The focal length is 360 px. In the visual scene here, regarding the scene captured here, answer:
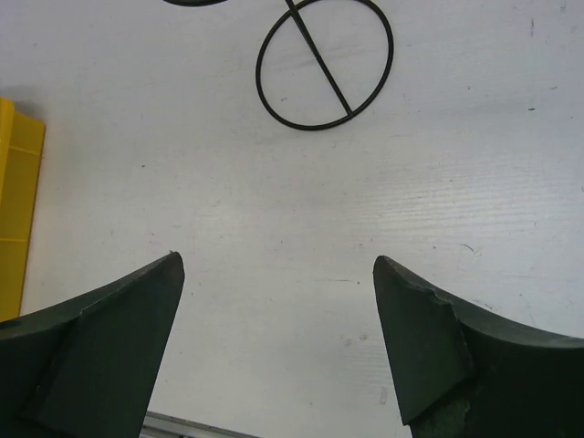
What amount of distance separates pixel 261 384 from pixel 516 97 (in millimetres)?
345

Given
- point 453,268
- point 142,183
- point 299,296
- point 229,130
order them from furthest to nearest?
point 142,183 > point 229,130 > point 299,296 > point 453,268

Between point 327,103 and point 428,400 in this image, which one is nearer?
point 428,400

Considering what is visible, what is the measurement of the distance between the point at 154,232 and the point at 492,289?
0.354 m

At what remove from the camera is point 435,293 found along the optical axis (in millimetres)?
104

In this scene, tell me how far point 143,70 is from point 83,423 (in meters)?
0.467

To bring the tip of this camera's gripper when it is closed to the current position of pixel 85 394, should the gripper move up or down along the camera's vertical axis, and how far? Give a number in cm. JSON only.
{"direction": "down", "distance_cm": 2.2}

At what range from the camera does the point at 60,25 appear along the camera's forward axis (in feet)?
1.730

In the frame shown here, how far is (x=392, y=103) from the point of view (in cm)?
32.8

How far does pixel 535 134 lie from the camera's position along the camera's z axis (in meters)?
0.283

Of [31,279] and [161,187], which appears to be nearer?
[161,187]

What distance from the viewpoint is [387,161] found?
32.5cm

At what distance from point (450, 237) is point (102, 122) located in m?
0.448

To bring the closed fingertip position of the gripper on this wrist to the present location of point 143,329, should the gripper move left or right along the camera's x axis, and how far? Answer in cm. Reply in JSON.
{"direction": "left", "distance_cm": 4.1}

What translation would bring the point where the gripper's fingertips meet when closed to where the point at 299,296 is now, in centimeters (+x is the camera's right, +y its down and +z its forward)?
(1.3, 5.3, 19.7)

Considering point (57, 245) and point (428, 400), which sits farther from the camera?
point (57, 245)

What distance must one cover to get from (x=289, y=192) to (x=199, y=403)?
0.243 meters

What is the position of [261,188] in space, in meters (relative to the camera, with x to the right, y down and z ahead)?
(-0.032, -0.037, 0.373)

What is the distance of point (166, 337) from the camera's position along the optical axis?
0.134 m

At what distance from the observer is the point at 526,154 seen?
0.284 m

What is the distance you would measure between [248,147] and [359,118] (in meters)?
0.120

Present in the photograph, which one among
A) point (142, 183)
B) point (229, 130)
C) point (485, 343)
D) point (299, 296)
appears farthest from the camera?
point (142, 183)

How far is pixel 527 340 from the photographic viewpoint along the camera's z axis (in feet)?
0.220

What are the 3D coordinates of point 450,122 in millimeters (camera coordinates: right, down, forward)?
(137, -88, 308)

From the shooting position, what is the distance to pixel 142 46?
0.458 meters

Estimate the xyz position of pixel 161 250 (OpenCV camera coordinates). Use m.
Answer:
(-0.152, 0.030, 0.415)

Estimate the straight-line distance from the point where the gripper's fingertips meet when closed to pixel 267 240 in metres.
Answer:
0.216
